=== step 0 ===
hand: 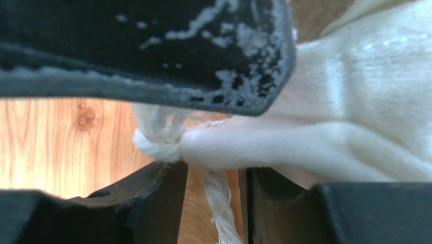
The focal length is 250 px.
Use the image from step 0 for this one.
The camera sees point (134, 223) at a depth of 63 mm.
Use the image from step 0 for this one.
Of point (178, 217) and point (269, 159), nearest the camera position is point (269, 159).
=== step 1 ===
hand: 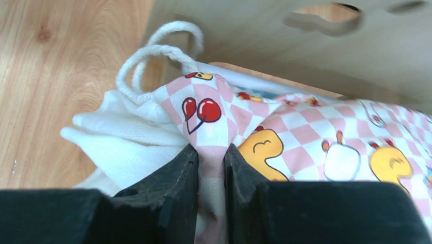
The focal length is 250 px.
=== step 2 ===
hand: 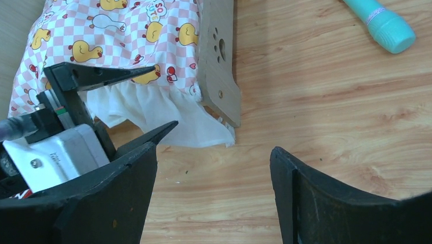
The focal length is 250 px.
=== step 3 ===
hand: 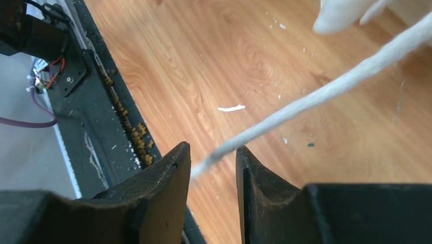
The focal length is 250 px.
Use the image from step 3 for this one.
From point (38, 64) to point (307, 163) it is 519 mm.
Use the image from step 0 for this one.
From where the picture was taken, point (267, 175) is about 92 mm away.
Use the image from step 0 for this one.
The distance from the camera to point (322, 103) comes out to 62 mm.
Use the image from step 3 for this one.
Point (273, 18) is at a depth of 276 mm.
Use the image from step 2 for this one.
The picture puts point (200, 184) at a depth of 447 mm.
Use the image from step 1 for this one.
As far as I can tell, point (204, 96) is 126 mm from the camera.
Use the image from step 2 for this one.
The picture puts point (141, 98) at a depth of 357 mm.
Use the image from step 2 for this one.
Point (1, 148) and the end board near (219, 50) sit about 288 mm from each other.
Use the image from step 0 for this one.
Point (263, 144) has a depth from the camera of 68 mm.
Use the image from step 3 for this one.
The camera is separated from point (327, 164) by 230 mm.
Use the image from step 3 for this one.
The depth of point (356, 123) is 223 mm.
